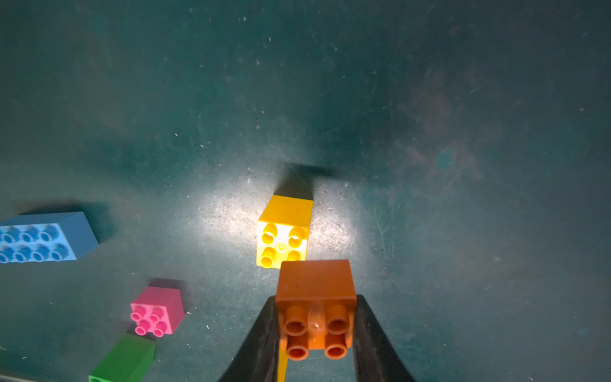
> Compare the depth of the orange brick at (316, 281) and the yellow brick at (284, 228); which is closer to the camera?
orange brick
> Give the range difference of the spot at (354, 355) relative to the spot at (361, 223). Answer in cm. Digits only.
-9.5
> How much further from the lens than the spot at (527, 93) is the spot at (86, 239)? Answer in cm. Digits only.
4.9
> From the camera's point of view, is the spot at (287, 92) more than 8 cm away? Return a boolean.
true
